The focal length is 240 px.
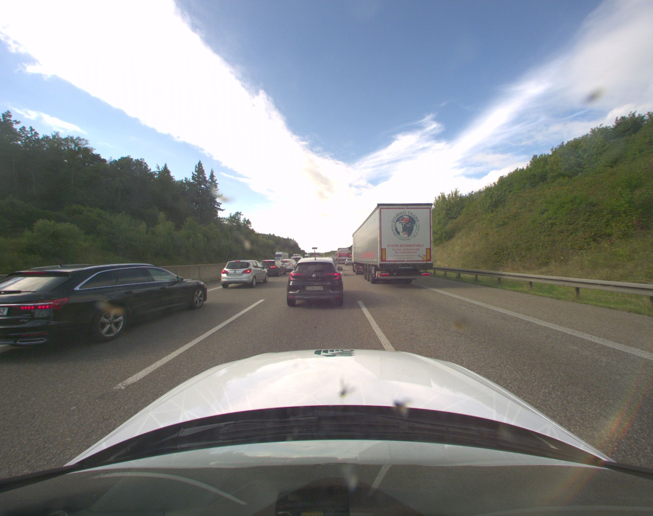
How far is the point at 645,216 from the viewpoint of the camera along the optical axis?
40.0ft

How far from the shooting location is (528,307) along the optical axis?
7139mm

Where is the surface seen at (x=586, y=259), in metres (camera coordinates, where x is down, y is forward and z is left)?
(0.16, 11.76, -12.31)

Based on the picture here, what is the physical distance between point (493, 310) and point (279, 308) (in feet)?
20.2

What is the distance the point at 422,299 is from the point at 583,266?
32.1 ft

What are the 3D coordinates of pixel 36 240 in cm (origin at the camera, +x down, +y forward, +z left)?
(-171, 2619, 3158)

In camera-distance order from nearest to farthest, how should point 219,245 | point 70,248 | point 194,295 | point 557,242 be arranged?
point 194,295, point 557,242, point 70,248, point 219,245

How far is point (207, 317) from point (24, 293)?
131 inches

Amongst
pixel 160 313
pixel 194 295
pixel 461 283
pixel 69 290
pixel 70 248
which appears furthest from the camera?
pixel 70 248

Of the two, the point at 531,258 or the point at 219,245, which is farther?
the point at 219,245

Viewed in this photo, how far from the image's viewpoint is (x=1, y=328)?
3608 mm

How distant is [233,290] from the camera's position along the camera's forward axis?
12.1 metres

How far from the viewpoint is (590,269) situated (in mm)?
11490

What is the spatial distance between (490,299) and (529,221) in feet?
44.5

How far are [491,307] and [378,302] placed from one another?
11.0 feet

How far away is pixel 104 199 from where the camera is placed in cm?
6492

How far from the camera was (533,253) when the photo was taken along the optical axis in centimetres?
1528

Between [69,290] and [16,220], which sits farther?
[16,220]

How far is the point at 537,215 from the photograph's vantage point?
57.8ft

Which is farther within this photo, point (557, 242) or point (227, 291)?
point (557, 242)

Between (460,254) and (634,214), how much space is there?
14209 millimetres

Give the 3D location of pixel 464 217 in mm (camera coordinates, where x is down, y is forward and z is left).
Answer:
(-5983, 37717, -20653)

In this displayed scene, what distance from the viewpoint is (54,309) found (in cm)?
381
